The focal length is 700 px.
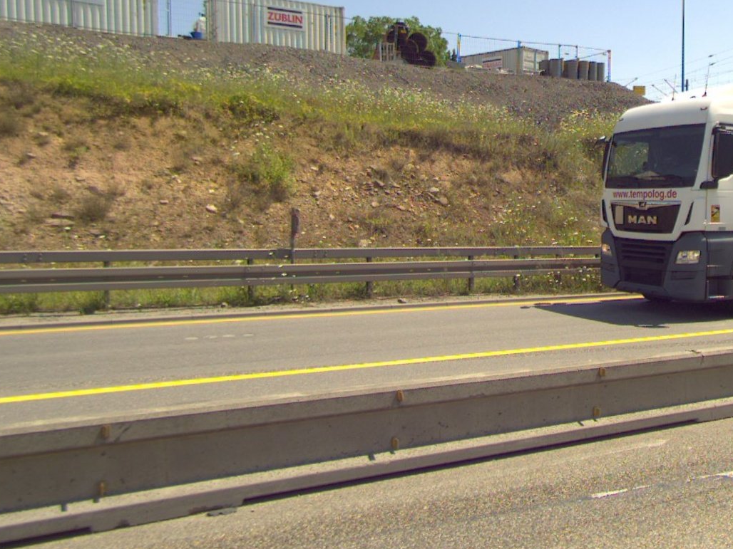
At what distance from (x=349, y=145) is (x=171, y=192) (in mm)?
4776

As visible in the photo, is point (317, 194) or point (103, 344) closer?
point (103, 344)

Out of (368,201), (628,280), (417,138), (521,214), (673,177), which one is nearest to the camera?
(673,177)

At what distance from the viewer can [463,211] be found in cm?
1830

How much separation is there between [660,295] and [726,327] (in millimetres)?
3538

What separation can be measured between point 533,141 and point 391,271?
36.1ft

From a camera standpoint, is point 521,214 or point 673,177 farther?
point 521,214

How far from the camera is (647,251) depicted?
11412 mm

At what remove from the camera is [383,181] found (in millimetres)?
18427

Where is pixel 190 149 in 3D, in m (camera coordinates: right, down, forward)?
(-4.10, -2.88, 17.61)

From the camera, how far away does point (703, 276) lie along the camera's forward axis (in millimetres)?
10299

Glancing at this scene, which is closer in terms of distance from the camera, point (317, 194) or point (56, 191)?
point (56, 191)

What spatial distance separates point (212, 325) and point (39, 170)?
8722 millimetres

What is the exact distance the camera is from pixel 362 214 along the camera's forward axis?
1706 centimetres

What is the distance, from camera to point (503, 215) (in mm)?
17609

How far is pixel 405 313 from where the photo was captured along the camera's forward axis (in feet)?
34.3

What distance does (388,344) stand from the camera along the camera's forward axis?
26.8 feet

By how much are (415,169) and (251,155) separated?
169 inches

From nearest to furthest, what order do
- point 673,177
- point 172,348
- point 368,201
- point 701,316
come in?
point 172,348, point 701,316, point 673,177, point 368,201

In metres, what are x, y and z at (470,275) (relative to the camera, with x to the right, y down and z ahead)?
(1.97, 0.01, 13.15)

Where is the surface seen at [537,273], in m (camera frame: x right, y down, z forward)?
(3.44, 0.00, 13.79)

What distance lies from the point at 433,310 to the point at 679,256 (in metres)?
4.15

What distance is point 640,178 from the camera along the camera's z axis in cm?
1133
